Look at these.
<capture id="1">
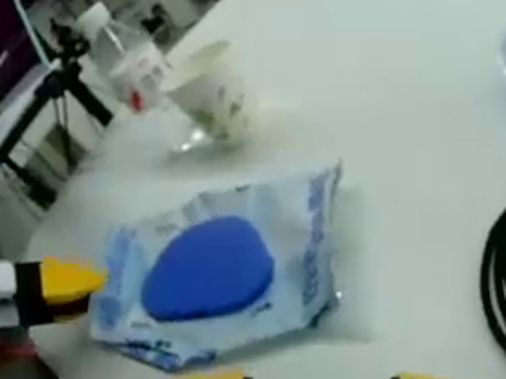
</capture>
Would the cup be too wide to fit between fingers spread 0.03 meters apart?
yes
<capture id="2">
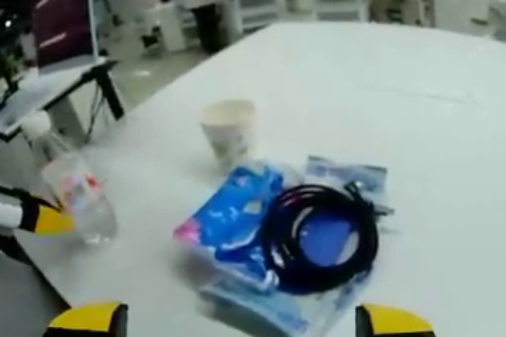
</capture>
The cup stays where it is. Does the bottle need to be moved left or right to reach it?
right
